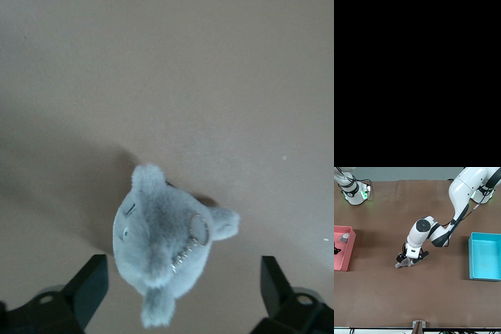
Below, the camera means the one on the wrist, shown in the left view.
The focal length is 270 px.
Align with the toy near column 160, row 240: left or right?

Left.

What is the depth value of the toy near column 160, row 240?

About 7.2 inches.

